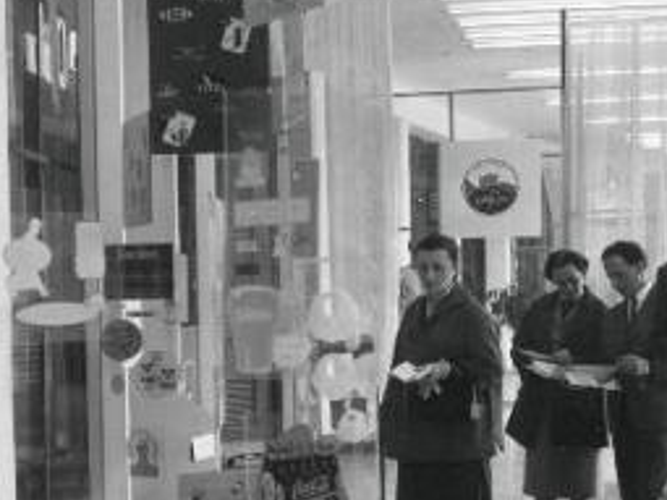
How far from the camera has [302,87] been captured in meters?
6.85

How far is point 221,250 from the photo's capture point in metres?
5.52

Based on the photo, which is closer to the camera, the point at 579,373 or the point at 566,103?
the point at 579,373

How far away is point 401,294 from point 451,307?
4.47m

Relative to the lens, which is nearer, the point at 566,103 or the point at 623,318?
the point at 623,318

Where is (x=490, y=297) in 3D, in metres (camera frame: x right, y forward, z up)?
(1.41, 13.68, -0.42)

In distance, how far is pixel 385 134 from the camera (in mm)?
9159

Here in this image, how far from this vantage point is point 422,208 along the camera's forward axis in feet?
46.8

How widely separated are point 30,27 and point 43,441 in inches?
70.6

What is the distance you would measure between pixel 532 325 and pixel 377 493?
5.11 feet

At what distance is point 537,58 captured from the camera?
15823 mm

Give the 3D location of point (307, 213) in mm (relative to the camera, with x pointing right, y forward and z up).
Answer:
(-89, 5362, 128)

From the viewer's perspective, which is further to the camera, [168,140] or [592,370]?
[592,370]

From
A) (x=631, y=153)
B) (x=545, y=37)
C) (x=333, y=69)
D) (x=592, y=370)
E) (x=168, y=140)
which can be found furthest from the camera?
(x=545, y=37)

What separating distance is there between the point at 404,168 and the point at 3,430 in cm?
1033

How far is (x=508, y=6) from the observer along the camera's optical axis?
42.2ft

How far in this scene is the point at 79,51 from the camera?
7.65 m

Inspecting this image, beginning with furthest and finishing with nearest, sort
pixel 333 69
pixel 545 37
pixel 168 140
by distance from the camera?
pixel 545 37
pixel 333 69
pixel 168 140

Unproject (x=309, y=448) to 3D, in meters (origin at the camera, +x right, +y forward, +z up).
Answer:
(-0.08, 5.18, -0.67)

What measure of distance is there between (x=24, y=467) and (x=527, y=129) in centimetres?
1610

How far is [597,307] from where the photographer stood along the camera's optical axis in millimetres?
6838

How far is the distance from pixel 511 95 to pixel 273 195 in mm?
14079

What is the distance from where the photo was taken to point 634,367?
20.0 ft
